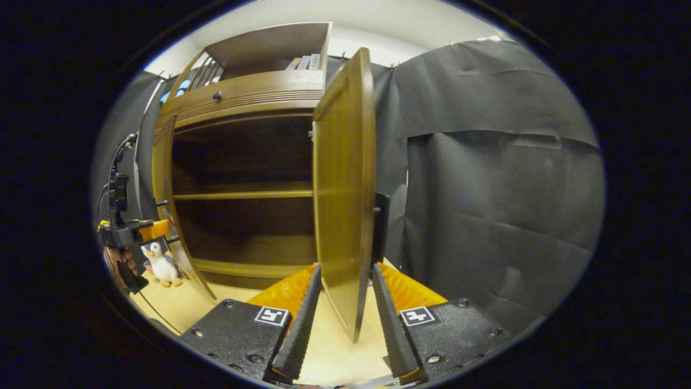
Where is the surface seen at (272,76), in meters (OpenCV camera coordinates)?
(-0.195, -0.357, 0.329)

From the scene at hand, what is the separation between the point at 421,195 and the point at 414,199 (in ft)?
0.299

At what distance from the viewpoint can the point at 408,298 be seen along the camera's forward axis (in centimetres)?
8.3

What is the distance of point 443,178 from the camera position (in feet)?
2.511

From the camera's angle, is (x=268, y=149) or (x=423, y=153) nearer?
(x=268, y=149)

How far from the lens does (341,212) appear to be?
213 mm

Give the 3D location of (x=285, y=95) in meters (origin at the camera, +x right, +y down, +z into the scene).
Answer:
(-0.148, -0.278, 0.347)

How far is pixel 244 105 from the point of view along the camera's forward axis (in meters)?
0.324

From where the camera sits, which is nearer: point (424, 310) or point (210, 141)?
point (424, 310)

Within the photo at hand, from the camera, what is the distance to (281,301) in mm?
82

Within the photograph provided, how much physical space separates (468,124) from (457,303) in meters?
0.805

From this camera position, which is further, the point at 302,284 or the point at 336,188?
the point at 336,188

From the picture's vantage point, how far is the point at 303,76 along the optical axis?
0.349 metres

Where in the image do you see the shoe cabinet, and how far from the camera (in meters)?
(242, 97), 0.321 meters

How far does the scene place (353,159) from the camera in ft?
0.533

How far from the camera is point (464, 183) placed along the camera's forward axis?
65.5 centimetres

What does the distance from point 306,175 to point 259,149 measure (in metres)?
0.239

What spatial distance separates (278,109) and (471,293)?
113.9 cm

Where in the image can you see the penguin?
(160,265)
